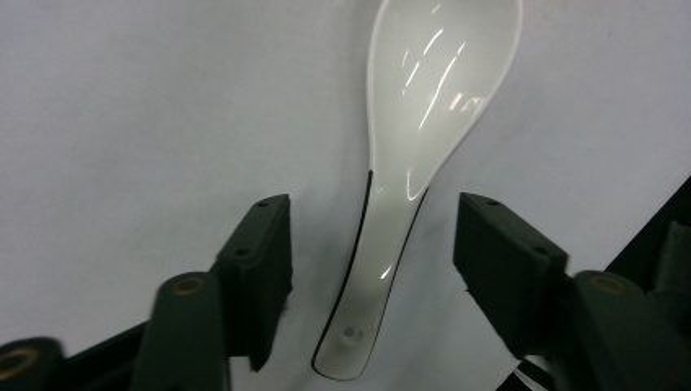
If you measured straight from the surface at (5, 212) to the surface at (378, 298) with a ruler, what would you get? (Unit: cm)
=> 12.0 cm.
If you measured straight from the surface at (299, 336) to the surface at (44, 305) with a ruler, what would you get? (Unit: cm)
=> 8.0 cm.
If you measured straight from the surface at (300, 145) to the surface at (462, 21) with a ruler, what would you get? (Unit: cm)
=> 6.0 cm.
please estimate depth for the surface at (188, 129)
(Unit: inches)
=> 4.4 in.
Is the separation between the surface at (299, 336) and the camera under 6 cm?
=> No.
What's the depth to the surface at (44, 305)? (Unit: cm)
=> 11.0 cm.
